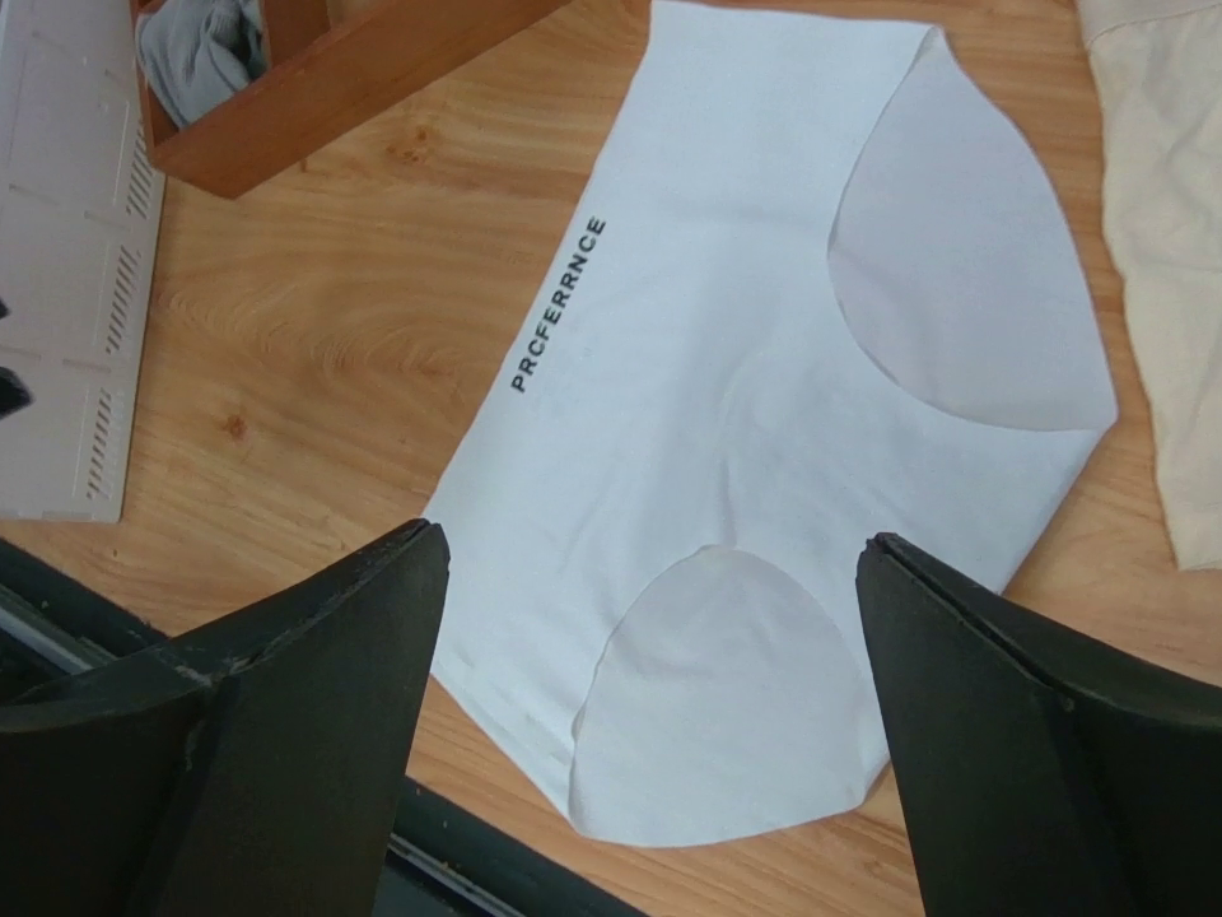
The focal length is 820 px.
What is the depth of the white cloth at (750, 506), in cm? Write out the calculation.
Real size ≈ 31.7 cm
Opposite edges: (603, 838), (951, 58)
Size in pixels = √((951 - 603)² + (838 - 58)²) = 854 px
Distance = focal length · real size / size in pixels = 820 · 31.7 / 854 = 30.4 cm
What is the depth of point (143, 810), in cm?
6.5
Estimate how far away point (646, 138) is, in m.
0.343
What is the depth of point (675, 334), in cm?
32.7
